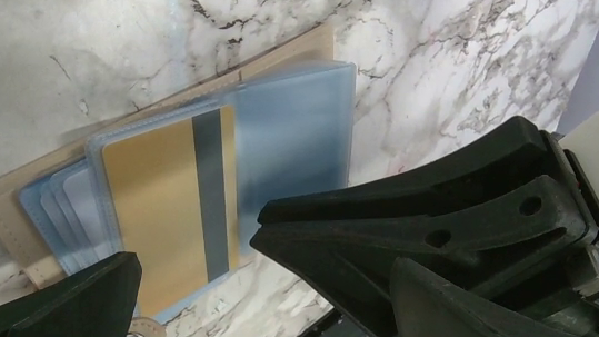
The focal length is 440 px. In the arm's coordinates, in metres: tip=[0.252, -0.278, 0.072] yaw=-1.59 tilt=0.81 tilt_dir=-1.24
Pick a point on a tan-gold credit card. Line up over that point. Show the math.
Tan-gold credit card: at (170, 175)
Where the gripper would land: (180, 211)
Offset right in the image: about -0.002 m
Offset up in the image: about 0.018 m
Image right, in the arm's axes = (cos(yaw), sin(yaw)) = (cos(-1.59), sin(-1.59)) = (-0.019, -1.000)
Image up, in the arm's axes = (-sin(yaw), cos(yaw)) = (1.000, -0.019)
Move = offset right * image right + offset up * image up = -0.002 * (-0.019, -1.000) + 0.018 * (1.000, -0.019) = (0.018, 0.002) m
Target = tip + move = (0.252, -0.278) + (0.018, 0.002) = (0.270, -0.276) m
Distance to move = sqrt(0.018^2 + 0.002^2) = 0.018 m
Already lined up (within 0.02 m)? 0.018 < 0.02, so yes
